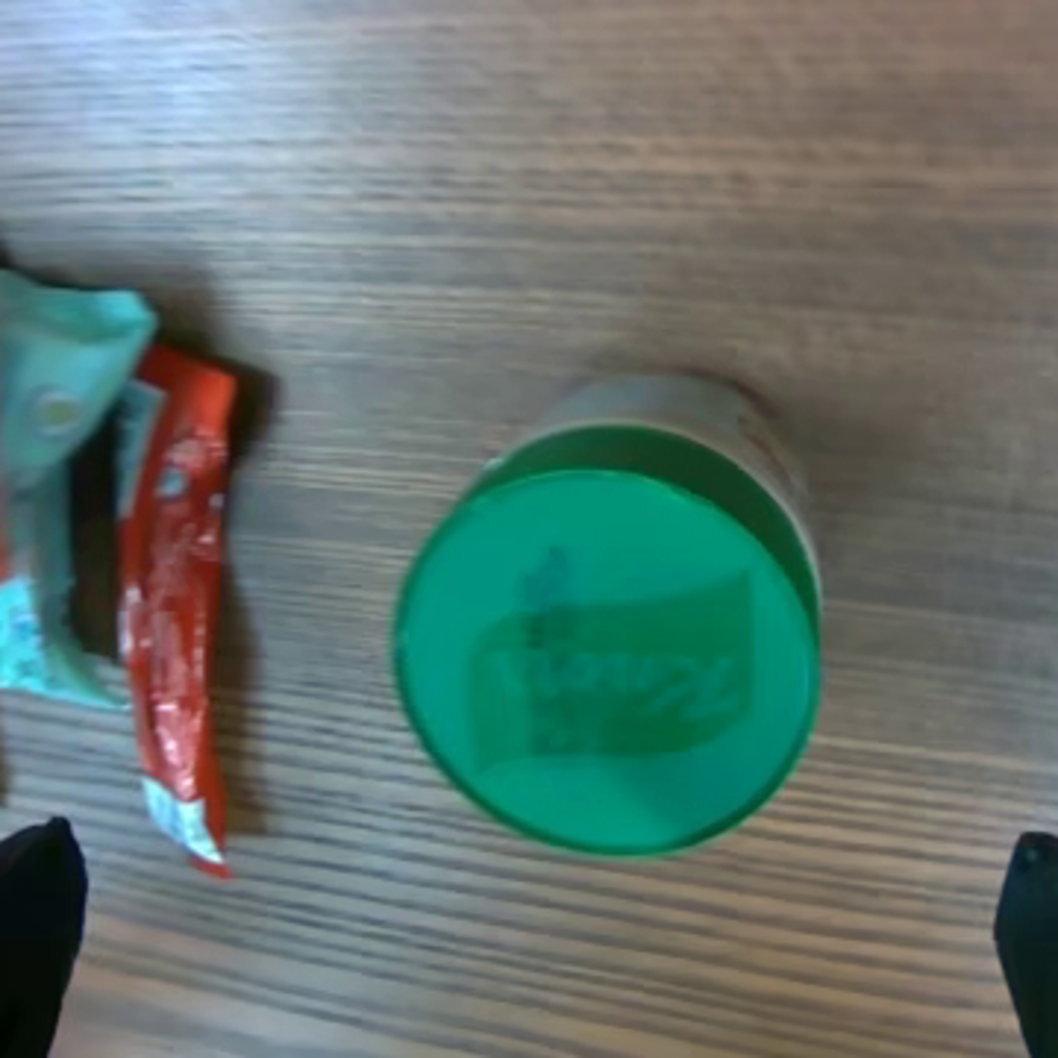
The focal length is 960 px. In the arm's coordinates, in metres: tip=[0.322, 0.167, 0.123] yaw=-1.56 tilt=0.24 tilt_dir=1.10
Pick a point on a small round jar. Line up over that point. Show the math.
Small round jar: at (609, 653)
Spot straight below the gripper: (615, 653)
Gap right in the picture ≈ 0.000 m
Gap up in the picture ≈ 0.000 m
Picture right, in the arm's axes = (cos(yaw), sin(yaw)) = (cos(-1.56), sin(-1.56)) = (0.011, -1.000)
Picture up, in the arm's axes = (-sin(yaw), cos(yaw)) = (1.000, 0.011)
Move = gap right · picture right + gap up · picture up = 0.000 · (0.011, -1.000) + 0.000 · (1.000, 0.011) = (0.000, 0.000) m
New position = tip + move = (0.322, 0.167) + (0.000, 0.000) = (0.322, 0.167) m
Distance to move = √(0.000² + 0.000²) = 0.000 m
Already lined up (within 0.02 m)? 0.000 < 0.02, so yes
